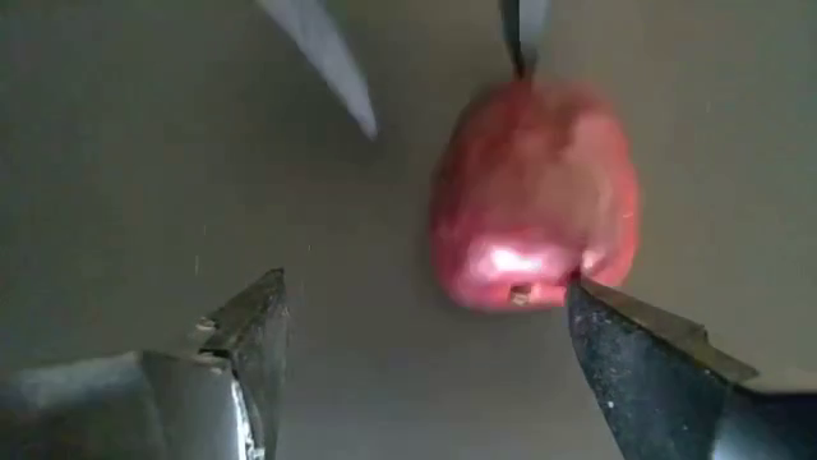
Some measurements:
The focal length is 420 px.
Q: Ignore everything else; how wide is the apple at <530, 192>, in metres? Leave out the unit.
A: 0.061
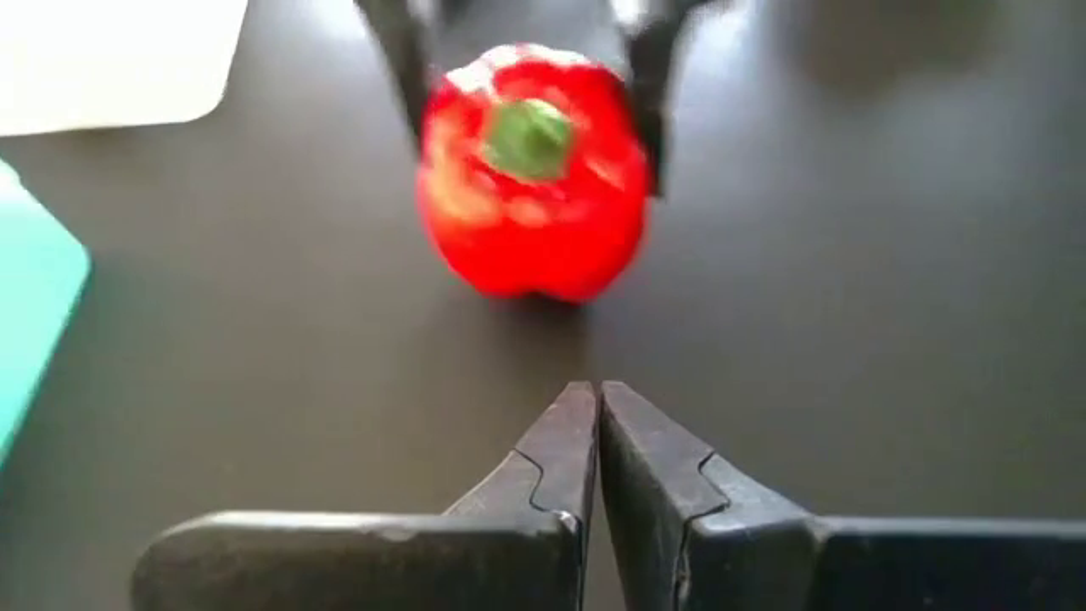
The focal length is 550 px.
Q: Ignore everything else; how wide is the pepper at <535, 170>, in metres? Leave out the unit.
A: 0.075
